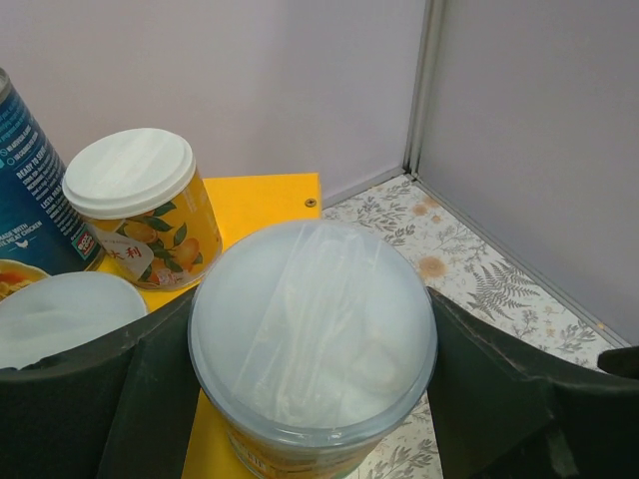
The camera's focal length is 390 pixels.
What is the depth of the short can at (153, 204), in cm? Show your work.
Physical size ≈ 6.1 cm
Endpoints: (101, 242), (197, 173)
Apparent size = √((197 − 101)² + (242 − 173)²) = 118 px
Distance = focal length × physical size / apparent size = 390 × 6.1 / 118 = 20.2 cm
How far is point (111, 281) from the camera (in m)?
0.153
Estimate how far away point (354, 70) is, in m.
0.650
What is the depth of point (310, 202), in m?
0.280
